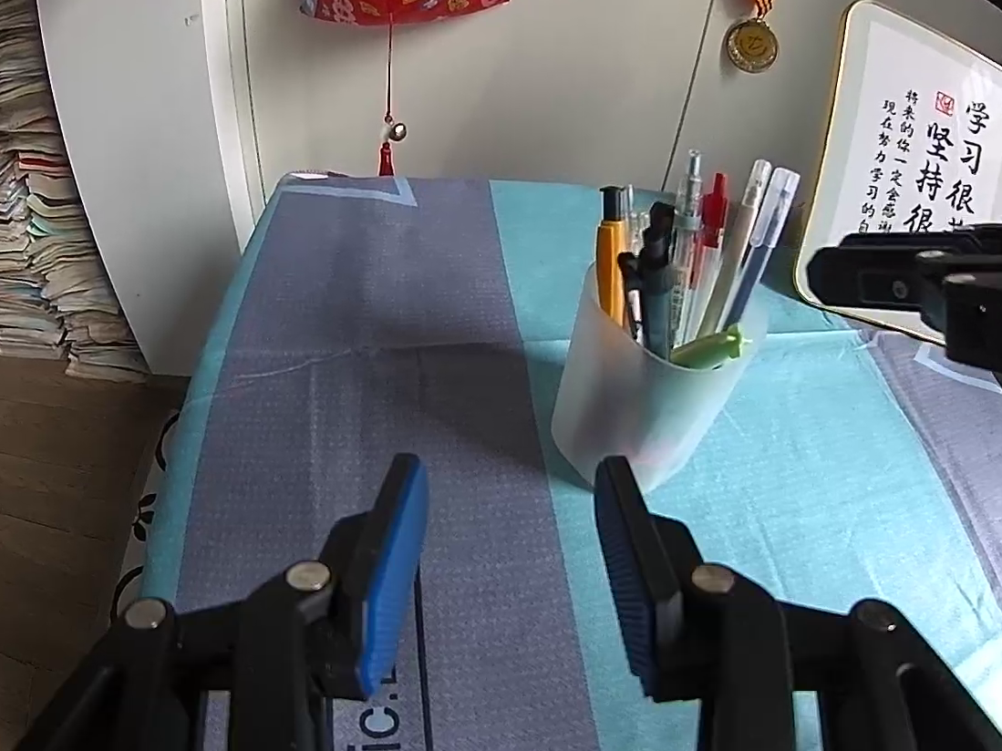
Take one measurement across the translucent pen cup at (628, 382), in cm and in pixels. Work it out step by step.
Real span ~ 6.9 cm
Edge pixels: (564, 369), (724, 403)
Span in pixels = sqrt((724 - 564)**2 + (403 - 369)**2) = 164 px
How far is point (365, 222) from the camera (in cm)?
38.9
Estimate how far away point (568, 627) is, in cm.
20.6
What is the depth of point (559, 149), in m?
0.659
